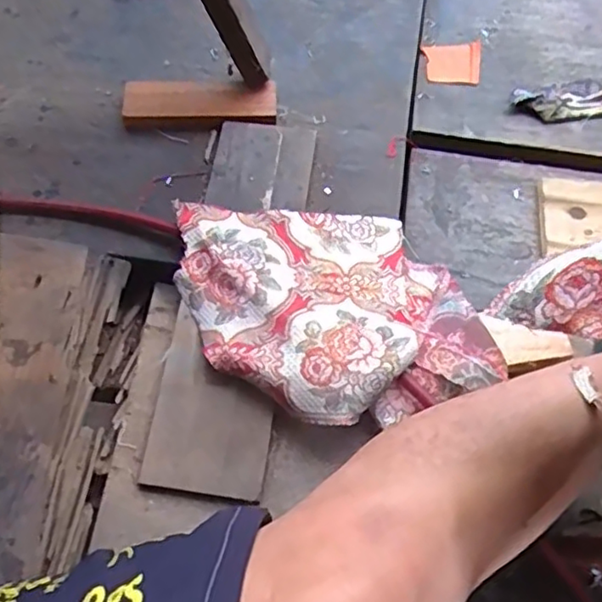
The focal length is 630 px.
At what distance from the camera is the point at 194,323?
603 mm

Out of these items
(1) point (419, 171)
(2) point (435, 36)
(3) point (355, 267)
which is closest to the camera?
(3) point (355, 267)

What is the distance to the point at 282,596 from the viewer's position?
0.299 meters

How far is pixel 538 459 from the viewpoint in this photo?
0.381 m

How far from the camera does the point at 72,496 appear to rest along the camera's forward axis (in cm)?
54.1

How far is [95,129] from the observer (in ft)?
2.297

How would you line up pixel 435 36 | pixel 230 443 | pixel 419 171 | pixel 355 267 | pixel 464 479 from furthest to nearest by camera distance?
1. pixel 435 36
2. pixel 419 171
3. pixel 355 267
4. pixel 230 443
5. pixel 464 479

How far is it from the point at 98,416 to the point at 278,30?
0.492m

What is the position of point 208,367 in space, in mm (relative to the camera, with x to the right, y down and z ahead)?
(-85, 61, 581)

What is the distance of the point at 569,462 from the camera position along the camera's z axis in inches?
15.75

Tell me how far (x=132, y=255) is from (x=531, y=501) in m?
0.441

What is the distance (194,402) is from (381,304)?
0.651 feet

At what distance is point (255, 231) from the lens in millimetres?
639

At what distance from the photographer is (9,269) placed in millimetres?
607

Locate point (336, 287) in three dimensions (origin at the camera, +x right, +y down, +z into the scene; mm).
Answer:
(35, -13, 613)

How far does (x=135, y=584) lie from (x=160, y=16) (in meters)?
0.690

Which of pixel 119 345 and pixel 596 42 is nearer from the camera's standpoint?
pixel 119 345

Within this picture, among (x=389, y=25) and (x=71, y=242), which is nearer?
(x=71, y=242)

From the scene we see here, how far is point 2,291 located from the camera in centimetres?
59.8

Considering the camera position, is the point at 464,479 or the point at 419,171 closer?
the point at 464,479

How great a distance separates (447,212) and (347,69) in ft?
0.712

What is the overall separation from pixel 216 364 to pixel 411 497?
26.3 cm

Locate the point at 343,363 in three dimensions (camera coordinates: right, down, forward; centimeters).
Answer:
(3.7, 5.4, 55.0)
